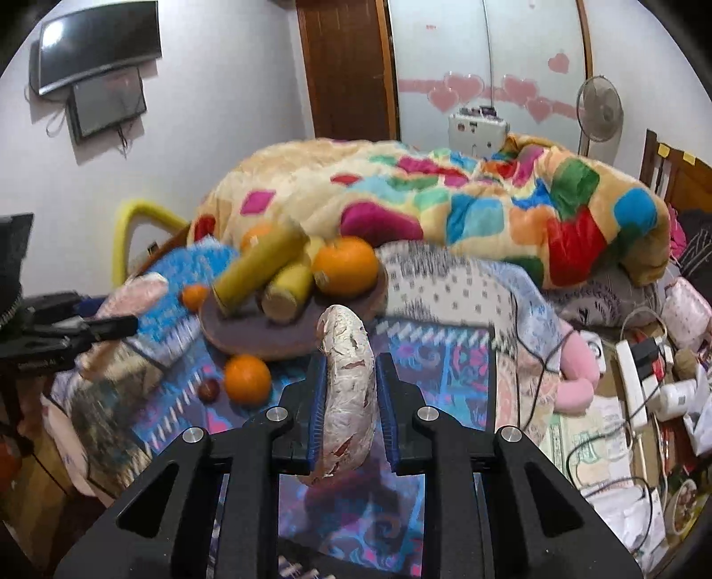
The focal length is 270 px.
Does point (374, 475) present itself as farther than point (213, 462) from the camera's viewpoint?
Yes

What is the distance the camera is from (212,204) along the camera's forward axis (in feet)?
2.339

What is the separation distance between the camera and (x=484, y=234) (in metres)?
0.456

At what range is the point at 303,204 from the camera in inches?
22.76

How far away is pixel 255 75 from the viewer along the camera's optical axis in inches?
62.01

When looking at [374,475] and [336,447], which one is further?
[374,475]

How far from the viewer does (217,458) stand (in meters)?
0.061

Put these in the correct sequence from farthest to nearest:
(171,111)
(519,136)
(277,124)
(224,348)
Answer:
(277,124) > (171,111) > (519,136) > (224,348)

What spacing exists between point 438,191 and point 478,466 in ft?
1.871

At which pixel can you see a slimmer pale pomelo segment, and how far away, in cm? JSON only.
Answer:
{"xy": [347, 392], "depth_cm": 10.5}

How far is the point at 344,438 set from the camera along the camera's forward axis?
98 millimetres

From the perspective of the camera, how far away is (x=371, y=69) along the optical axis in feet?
6.160

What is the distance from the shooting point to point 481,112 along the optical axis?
127.9 cm

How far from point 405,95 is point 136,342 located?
2.079m

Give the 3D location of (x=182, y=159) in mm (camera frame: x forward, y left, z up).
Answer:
(1227, 950, 780)

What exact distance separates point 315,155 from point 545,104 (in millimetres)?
1734

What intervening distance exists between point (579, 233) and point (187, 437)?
0.598 meters

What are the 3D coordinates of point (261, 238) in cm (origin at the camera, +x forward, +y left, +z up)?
(25.1, 8.3, 5.5)
